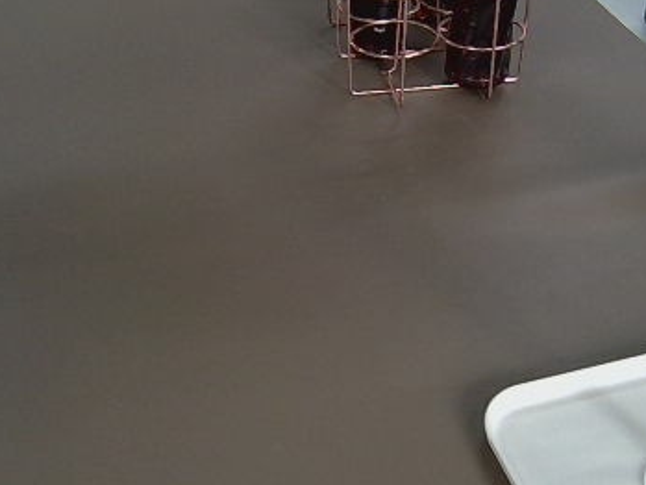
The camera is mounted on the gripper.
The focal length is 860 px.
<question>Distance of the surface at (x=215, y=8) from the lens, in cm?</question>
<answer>The camera is 106.8 cm from the surface at (x=215, y=8).</answer>
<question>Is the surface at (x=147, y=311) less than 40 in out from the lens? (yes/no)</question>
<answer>Yes.</answer>
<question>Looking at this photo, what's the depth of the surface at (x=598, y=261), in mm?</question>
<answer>653 mm, roughly.</answer>
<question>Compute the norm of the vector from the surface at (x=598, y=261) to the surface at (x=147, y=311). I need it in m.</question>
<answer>It's about 0.343 m.</answer>
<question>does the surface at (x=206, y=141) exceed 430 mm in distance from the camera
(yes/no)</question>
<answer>Yes.</answer>
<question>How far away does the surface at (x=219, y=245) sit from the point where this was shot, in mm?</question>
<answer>Maybe 685 mm.</answer>
